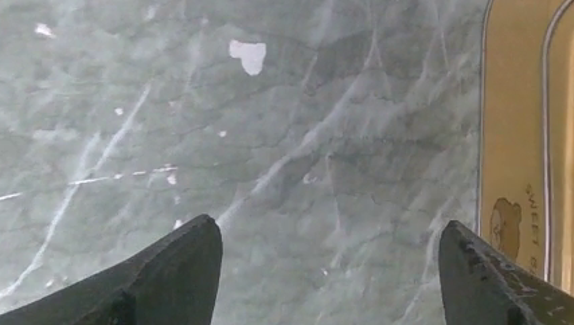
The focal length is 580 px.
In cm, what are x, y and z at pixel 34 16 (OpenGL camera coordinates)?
(-7.7, 4.5, -18.8)

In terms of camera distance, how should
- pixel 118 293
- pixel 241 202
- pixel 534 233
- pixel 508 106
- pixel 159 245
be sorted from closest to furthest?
pixel 118 293, pixel 159 245, pixel 534 233, pixel 508 106, pixel 241 202

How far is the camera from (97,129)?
0.639 feet

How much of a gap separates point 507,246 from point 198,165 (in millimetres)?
106

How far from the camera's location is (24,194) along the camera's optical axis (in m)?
0.196

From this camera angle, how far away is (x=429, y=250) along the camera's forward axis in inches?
8.24

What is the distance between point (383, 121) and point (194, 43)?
0.226 ft

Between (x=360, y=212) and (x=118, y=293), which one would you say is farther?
(x=360, y=212)

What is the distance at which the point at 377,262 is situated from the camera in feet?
0.684

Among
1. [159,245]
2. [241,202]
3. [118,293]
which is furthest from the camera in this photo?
[241,202]

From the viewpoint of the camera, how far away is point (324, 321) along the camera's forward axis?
210 millimetres

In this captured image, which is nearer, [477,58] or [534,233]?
[534,233]

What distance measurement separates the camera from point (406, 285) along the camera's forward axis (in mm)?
211

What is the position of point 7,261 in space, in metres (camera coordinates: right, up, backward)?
(-0.090, -0.032, -0.199)

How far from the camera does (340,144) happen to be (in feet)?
0.660

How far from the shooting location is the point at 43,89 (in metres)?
0.192

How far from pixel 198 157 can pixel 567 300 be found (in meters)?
0.135

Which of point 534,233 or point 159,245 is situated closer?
point 159,245

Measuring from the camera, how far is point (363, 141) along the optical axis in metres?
0.202

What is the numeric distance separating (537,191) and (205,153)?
0.106 meters

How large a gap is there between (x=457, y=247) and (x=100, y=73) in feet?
0.420

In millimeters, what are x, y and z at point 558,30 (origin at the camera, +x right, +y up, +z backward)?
(68, 33, -138)

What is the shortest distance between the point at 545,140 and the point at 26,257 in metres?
0.165
